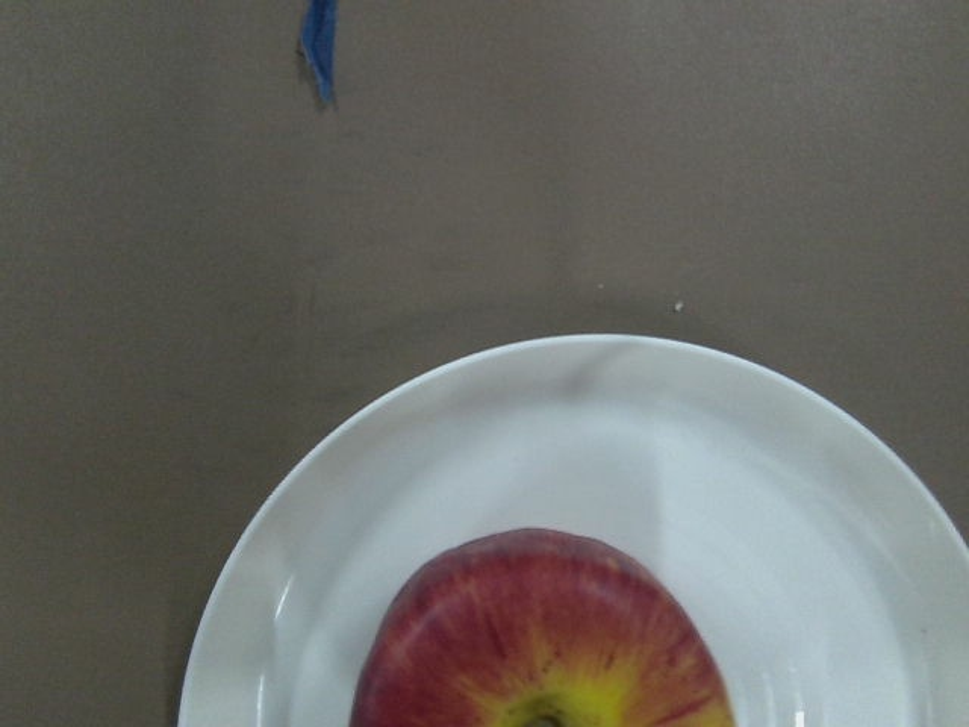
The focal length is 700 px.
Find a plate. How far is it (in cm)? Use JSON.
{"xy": [606, 439], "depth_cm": 16.7}
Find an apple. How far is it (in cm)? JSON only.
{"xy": [533, 636], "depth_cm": 12.1}
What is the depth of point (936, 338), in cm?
17.7
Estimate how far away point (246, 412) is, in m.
0.17
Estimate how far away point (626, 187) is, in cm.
17.8
